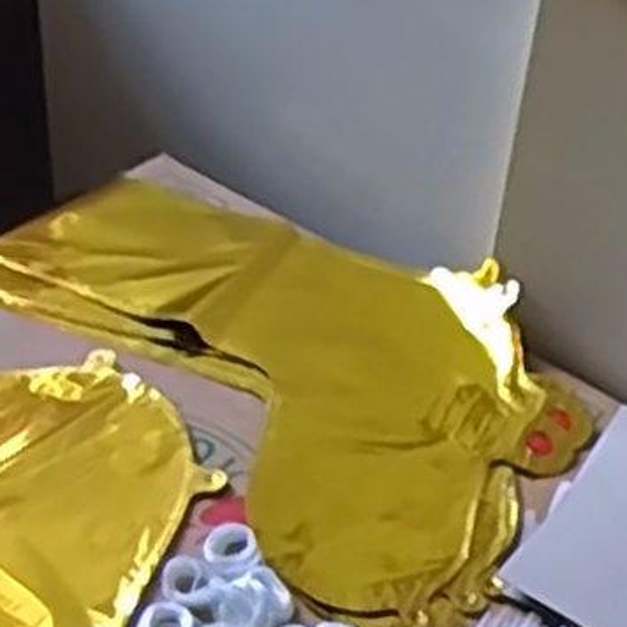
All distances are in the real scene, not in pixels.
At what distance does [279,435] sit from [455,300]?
153 millimetres

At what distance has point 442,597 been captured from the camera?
613 millimetres

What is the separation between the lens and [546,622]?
0.601m

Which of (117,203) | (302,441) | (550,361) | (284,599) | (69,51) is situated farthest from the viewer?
(69,51)

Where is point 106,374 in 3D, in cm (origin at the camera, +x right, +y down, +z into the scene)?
(-11.5, 3.4, 71.3)

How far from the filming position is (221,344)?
75.2 centimetres

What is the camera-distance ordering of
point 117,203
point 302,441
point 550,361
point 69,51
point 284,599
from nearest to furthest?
point 284,599
point 302,441
point 550,361
point 117,203
point 69,51

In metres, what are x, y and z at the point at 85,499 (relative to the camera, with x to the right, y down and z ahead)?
(-0.115, 0.094, 0.643)

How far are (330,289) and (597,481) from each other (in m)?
0.216

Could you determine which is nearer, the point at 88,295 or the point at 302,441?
the point at 302,441

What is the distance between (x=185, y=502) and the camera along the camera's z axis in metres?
0.649

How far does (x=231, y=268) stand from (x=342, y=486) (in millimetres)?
204

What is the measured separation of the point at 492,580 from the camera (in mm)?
621

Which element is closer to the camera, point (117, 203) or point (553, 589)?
point (553, 589)

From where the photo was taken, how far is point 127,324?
768 millimetres

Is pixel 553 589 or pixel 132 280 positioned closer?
pixel 553 589

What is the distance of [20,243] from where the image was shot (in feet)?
2.742

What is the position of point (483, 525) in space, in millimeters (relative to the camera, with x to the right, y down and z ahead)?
(86, 108, 650)

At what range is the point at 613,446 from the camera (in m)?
0.700

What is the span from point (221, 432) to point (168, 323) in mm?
100

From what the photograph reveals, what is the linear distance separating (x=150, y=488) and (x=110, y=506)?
0.081ft

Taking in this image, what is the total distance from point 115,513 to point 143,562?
0.038m

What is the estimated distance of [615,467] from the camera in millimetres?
685
